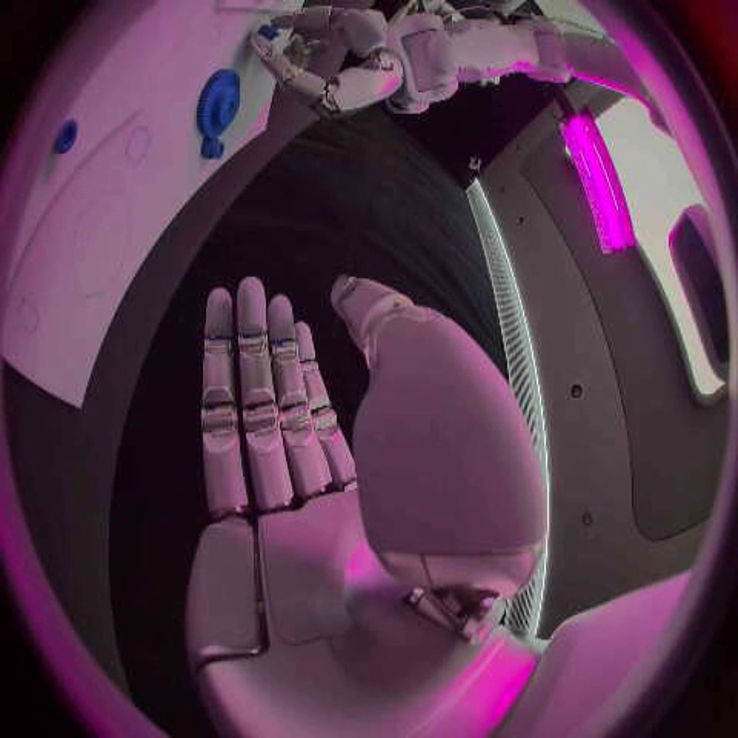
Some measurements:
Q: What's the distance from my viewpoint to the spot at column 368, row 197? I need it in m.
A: I'd estimate 1.023 m.
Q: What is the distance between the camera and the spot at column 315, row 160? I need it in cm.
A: Depth: 88.2 cm.
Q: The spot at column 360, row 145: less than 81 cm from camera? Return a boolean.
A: False
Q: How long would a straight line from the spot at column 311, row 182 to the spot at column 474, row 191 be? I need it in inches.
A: It comes to 95.5 in.
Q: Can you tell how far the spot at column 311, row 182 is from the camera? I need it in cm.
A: Its depth is about 83.1 cm.
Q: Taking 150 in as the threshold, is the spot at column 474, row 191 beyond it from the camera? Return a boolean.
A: False
